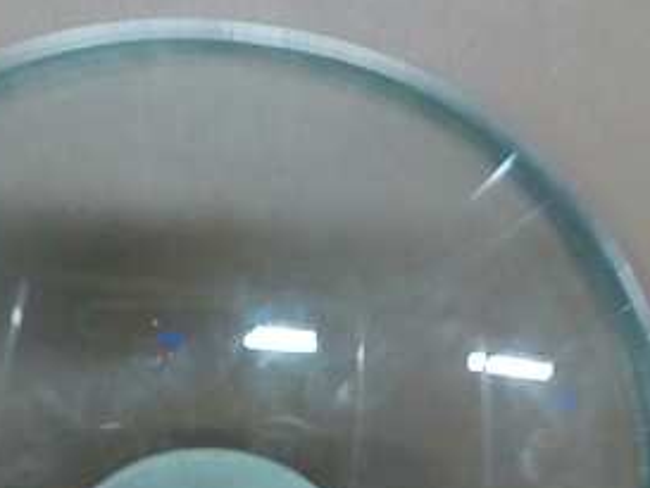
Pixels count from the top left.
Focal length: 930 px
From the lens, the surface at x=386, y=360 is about 221 millimetres away.
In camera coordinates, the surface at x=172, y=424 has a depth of 214 millimetres.
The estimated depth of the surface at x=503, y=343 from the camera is 225 millimetres.
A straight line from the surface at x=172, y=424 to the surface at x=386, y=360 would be 53 millimetres long.
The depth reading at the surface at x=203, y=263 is 211 millimetres.
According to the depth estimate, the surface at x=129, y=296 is 209 millimetres from the camera.
